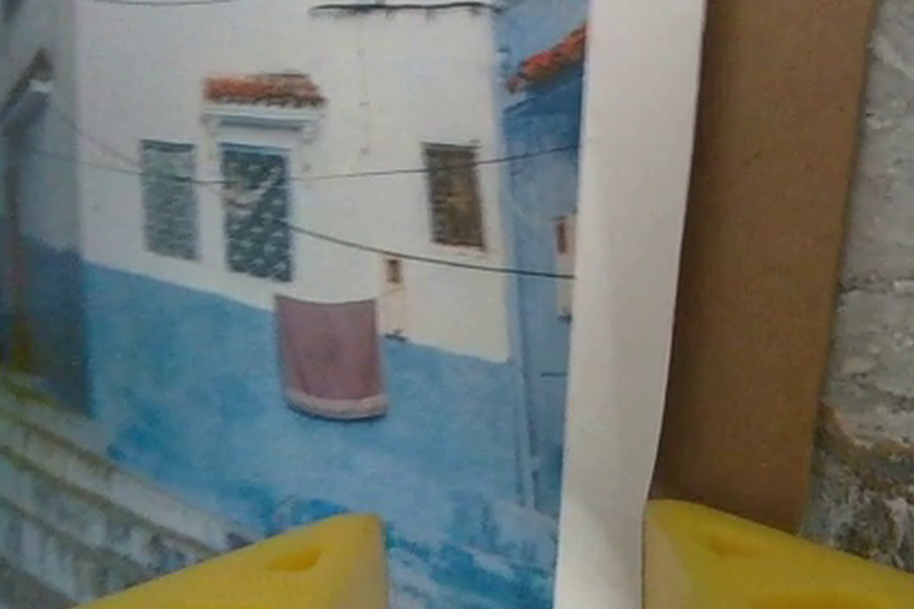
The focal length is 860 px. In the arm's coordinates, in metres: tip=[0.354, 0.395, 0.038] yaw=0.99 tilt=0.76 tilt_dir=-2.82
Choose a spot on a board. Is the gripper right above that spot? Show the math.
Board: at (792, 97)
Where the gripper would land: (578, 512)
Error right in the image ≈ 0.027 m
Error up in the image ≈ 0.048 m
Image right, in the arm's axes = (cos(yaw), sin(yaw)) = (cos(0.99), sin(0.99)) = (0.549, 0.836)
Image up, in the arm's axes = (-sin(yaw), cos(yaw)) = (-0.836, 0.549)
Move = error right · image right + error up · image up = 0.027 · (0.549, 0.836) + 0.048 · (-0.836, 0.549) = (-0.025, 0.049) m
Goal = tip + move = (0.354, 0.395) + (-0.025, 0.049) = (0.329, 0.444) m
Distance to move = √((-0.025)² + 0.049²) = 0.055 m
Lined up (within 0.02 m)? 0.055 ≥ 0.02, so no
